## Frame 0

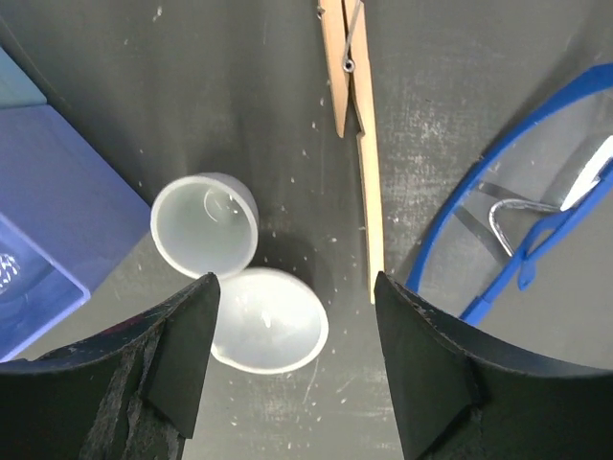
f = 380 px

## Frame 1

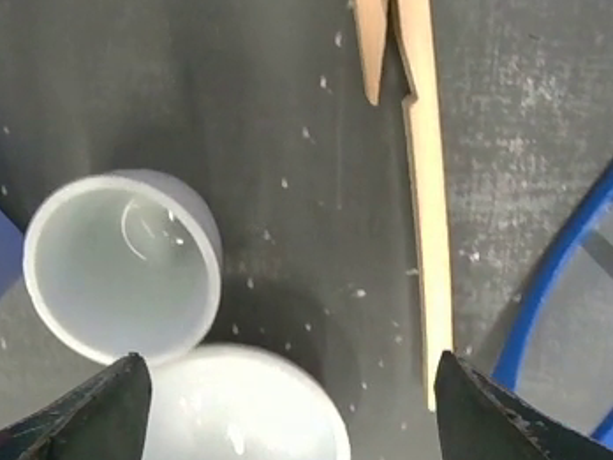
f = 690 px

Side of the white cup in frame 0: left.
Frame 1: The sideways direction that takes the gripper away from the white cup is right.
